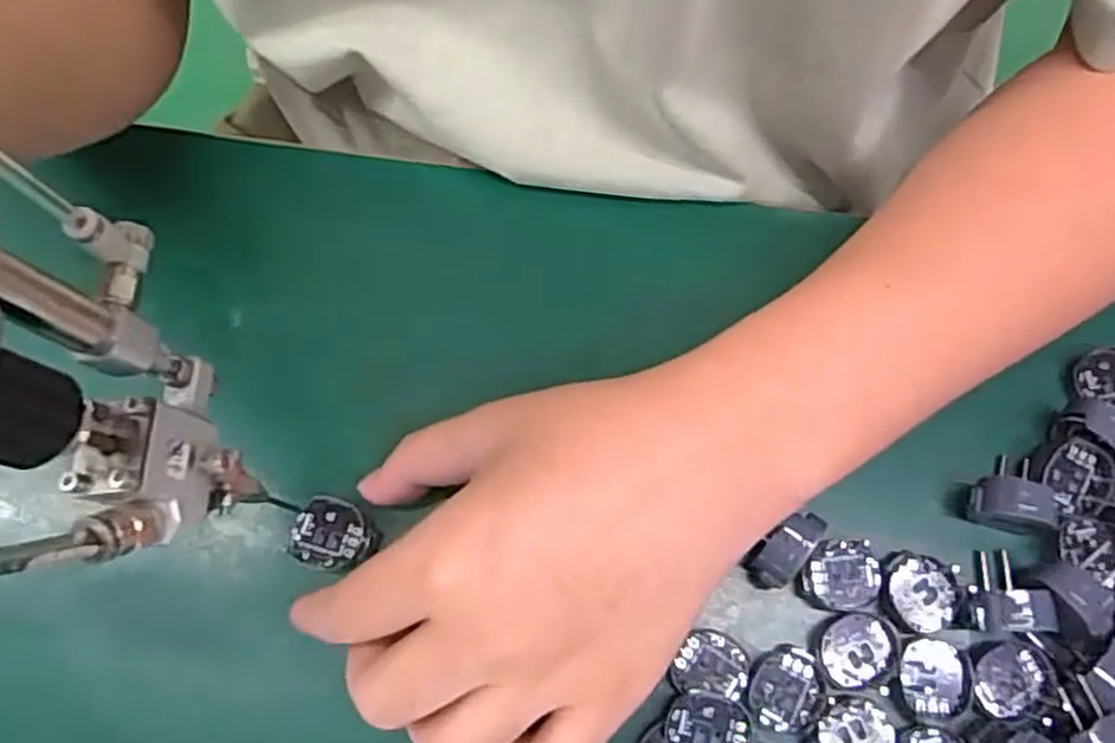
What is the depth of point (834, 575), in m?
0.28
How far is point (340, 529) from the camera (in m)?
0.28
